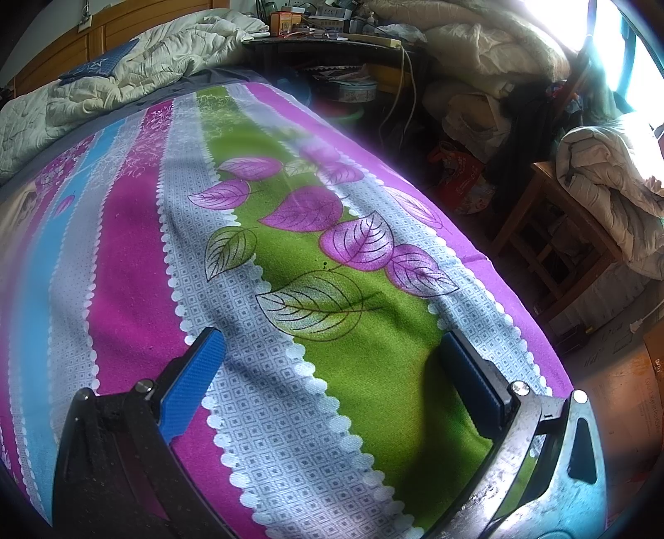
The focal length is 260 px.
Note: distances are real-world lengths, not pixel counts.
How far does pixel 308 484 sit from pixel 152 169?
25.7cm

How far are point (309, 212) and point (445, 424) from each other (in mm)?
125

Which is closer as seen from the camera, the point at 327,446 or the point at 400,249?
the point at 327,446

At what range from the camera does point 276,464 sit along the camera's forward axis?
68 mm

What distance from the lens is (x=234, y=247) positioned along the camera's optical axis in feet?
0.411

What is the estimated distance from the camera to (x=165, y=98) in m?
0.393

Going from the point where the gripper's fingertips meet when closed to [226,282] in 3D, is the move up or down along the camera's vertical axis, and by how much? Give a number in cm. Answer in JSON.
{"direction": "up", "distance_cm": 2.6}

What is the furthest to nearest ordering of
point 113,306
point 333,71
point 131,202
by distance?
point 333,71, point 131,202, point 113,306

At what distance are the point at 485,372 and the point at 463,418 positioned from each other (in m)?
0.027

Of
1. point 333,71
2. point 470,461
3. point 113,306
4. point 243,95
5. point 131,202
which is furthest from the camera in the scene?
point 333,71

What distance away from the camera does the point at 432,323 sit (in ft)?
0.344

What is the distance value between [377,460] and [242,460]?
0.157 feet

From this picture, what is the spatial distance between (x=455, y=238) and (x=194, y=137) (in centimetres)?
27.4

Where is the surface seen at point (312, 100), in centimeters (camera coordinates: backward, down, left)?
(-77.5, -58.2, 5.9)

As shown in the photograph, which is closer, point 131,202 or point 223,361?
point 223,361

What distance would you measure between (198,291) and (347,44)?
907 millimetres

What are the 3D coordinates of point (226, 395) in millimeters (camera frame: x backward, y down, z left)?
(-83, 50, 39)

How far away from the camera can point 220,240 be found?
0.127 m

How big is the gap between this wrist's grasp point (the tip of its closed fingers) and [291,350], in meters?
0.038

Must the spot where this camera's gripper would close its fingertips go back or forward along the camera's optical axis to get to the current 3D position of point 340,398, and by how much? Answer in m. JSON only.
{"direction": "back", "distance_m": 0.046}

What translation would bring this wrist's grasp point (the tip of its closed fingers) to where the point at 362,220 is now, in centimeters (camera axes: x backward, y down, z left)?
(-0.9, -5.9, -1.8)

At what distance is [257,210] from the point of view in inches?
5.57

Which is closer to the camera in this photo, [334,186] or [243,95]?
[334,186]

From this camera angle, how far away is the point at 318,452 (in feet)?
0.237

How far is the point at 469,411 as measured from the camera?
69mm

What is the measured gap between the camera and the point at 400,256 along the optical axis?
0.126 meters

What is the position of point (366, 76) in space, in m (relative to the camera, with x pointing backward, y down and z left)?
(-0.751, -0.694, -0.138)
